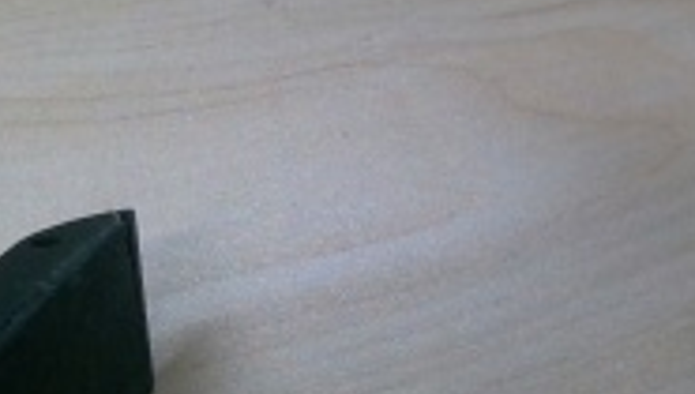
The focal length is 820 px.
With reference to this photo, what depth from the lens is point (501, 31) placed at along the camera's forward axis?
0.411 ft

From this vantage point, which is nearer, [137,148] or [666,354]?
[666,354]

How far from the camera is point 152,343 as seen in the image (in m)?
0.106

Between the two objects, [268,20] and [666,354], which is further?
[268,20]

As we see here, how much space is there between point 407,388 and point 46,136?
0.065 m

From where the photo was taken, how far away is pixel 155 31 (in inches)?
5.19

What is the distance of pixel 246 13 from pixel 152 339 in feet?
0.178

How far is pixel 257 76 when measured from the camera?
0.126 m

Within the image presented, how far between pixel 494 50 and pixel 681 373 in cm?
5.5

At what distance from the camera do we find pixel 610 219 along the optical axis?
108 mm

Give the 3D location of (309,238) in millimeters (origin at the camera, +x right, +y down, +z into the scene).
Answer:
(-5, 6, 112)

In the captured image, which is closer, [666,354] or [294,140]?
[666,354]

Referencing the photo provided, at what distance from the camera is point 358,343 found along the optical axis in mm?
104

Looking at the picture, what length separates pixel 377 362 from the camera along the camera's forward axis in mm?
103

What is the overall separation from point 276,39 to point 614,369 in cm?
7.1

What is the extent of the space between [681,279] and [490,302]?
2.5 centimetres

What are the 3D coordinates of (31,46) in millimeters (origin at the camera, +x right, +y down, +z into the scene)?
(-49, -23, 133)

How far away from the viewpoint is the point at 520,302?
0.104 metres

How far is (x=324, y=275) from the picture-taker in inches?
4.29

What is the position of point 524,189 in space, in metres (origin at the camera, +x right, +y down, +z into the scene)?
(0.025, -0.001, 0.112)
